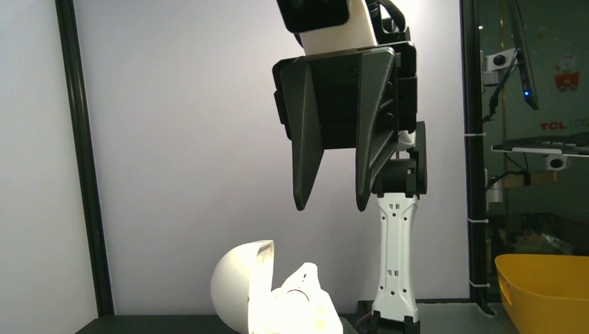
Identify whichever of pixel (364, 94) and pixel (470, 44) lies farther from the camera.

pixel (470, 44)

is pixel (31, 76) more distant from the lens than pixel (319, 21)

Yes

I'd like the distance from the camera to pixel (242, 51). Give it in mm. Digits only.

772

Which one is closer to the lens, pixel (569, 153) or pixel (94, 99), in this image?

pixel (569, 153)

